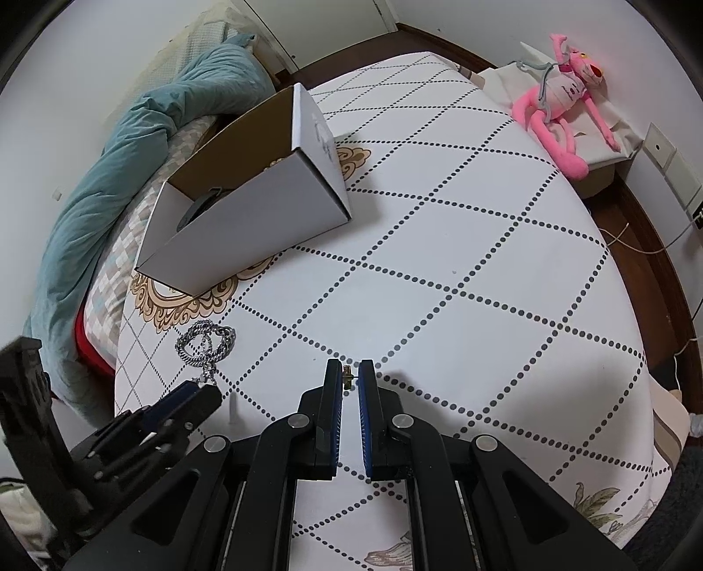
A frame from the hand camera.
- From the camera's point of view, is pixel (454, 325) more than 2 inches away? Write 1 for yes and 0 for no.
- 1
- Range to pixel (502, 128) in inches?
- The camera is 6.3 inches from pixel (502, 128).
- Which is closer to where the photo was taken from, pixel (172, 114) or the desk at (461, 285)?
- Closer: the desk at (461, 285)
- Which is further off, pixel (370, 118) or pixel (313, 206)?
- The farther one is pixel (370, 118).
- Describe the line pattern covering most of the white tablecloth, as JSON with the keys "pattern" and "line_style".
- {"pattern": "diamond grid", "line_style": "dotted"}
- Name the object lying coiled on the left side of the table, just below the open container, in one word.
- Chain
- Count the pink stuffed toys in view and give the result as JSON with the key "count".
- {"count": 1}
